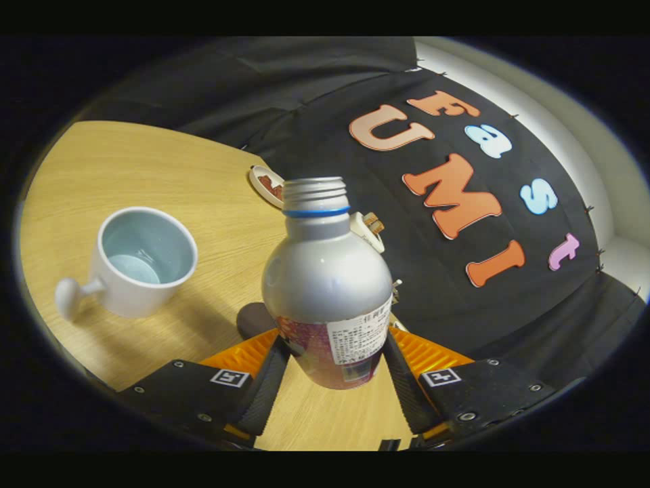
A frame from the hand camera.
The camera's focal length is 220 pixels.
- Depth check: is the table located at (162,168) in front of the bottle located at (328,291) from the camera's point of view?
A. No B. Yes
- A.
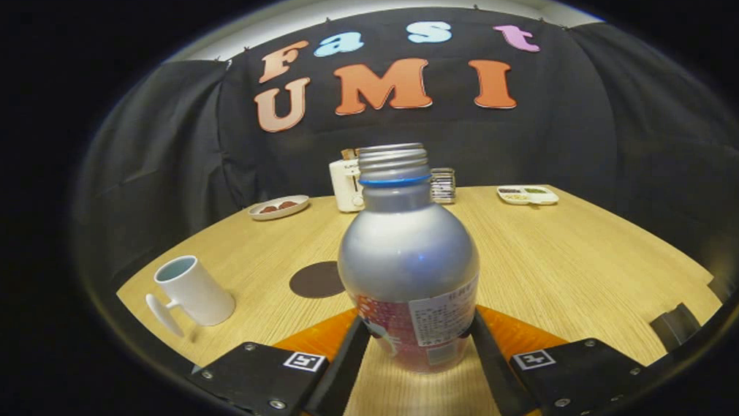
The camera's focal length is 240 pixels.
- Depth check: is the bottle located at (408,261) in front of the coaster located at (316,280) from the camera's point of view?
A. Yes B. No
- A.
